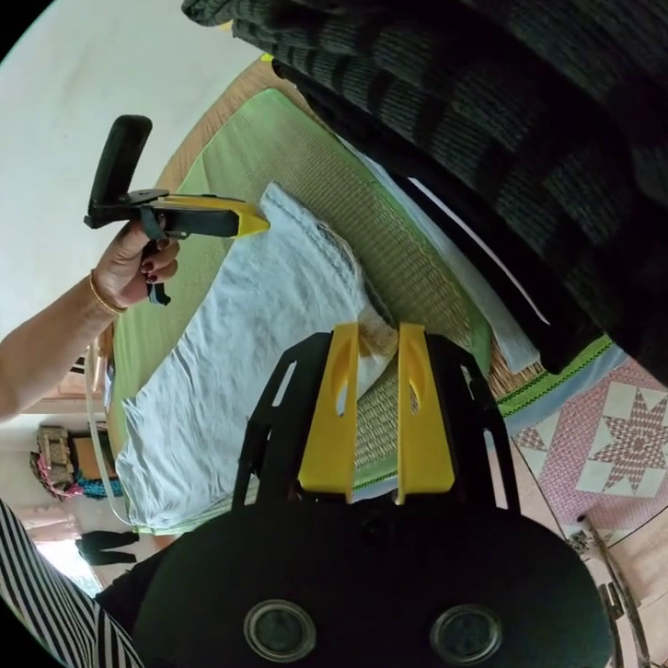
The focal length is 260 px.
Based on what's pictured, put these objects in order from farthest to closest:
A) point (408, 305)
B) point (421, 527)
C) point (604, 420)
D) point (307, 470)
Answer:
1. point (604, 420)
2. point (408, 305)
3. point (307, 470)
4. point (421, 527)

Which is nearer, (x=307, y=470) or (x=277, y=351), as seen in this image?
(x=307, y=470)

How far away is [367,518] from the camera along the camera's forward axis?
0.152 feet

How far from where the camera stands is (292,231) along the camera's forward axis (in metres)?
0.26

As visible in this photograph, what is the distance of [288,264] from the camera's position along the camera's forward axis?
26.4 centimetres

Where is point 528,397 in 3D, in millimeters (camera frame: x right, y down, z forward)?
(126, 42, 135)

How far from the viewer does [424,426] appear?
0.233 ft

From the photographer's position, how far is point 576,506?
1.494 feet

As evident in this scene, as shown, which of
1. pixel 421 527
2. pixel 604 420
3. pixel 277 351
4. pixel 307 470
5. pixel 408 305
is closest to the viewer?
pixel 421 527

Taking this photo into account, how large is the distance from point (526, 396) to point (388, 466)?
11.7cm

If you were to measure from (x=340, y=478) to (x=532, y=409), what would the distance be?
0.15m

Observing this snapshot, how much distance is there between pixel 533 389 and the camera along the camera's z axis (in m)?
0.13

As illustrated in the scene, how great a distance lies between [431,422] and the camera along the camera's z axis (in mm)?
71

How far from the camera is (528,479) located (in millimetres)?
555

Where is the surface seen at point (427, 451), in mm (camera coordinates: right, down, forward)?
(25, 33, 64)

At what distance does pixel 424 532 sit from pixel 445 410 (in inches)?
1.58

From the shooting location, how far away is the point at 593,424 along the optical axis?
18.40 inches

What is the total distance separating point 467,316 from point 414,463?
0.433 feet

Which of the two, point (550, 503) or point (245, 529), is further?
point (550, 503)

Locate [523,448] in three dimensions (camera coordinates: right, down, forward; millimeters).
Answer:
(535, 340, 575)

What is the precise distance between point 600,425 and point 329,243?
867 mm

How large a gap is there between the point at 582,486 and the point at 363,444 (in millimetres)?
842

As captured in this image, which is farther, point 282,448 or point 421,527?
point 282,448
